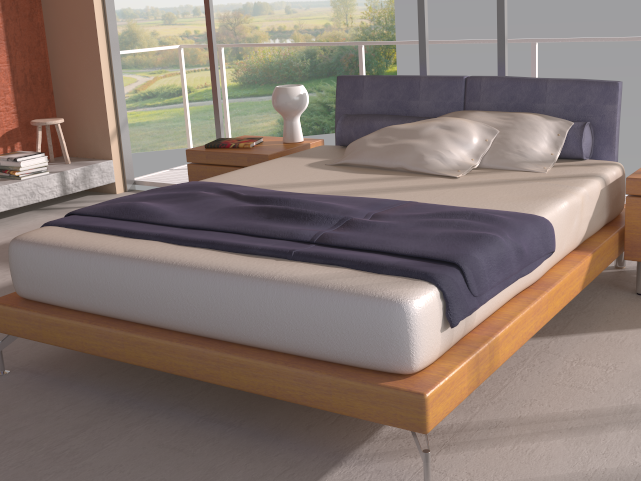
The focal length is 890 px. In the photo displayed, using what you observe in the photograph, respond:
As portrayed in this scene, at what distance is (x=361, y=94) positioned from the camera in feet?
16.8

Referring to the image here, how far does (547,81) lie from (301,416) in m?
2.35

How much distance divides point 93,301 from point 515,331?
1522mm

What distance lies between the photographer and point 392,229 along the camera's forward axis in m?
3.13

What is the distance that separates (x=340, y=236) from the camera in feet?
10.1

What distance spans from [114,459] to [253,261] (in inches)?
30.5

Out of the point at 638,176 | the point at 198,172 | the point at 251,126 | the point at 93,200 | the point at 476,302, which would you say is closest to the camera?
the point at 476,302

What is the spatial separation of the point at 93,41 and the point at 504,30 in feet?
10.7

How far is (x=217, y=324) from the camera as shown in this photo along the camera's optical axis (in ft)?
9.69

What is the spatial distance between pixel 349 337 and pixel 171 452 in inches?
29.4

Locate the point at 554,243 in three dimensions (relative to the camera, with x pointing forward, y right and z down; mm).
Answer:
(3300, 882, 12)

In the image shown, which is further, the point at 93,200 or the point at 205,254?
the point at 93,200

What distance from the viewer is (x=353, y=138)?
4.99 metres

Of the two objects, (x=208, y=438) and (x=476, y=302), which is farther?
(x=208, y=438)

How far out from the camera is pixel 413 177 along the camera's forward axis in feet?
13.6

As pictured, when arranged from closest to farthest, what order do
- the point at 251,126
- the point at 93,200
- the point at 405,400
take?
the point at 405,400, the point at 93,200, the point at 251,126

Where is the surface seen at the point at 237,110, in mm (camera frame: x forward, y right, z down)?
(24202, -2247, -3537)

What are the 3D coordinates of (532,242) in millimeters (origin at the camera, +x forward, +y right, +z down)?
(3153, 762, 7)

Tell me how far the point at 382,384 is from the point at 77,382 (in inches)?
58.0

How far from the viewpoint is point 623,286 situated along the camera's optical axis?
4184mm

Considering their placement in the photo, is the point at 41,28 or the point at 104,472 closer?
the point at 104,472

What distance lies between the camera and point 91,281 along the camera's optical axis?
326 cm

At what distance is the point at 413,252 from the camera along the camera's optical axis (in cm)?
286
